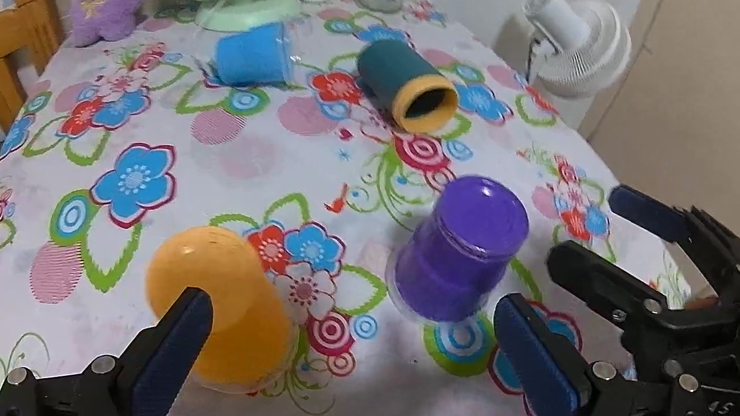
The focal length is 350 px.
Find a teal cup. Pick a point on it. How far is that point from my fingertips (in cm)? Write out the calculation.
Where the fingertips would meet: pixel (348, 283), depth: about 13.1 cm
Teal cup: pixel (407, 85), depth: about 29.9 cm
Forward = object depth - fingertip depth = 29.9 - 13.1 = 16.8 cm
Right of the fingertips: about 5.2 cm
Down from the fingertips: about -12.8 cm
Distance = sqrt(forward^2 + right^2 + down^2) = sqrt(16.8^2 + 5.2^2 + (-12.8)^2) = 21.8 cm
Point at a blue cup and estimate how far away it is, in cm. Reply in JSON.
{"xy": [254, 57], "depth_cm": 32.3}
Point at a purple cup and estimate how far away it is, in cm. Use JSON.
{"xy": [462, 250], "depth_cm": 16.5}
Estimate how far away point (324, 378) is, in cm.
18.5
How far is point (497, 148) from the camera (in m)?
0.335
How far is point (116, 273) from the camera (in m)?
0.208
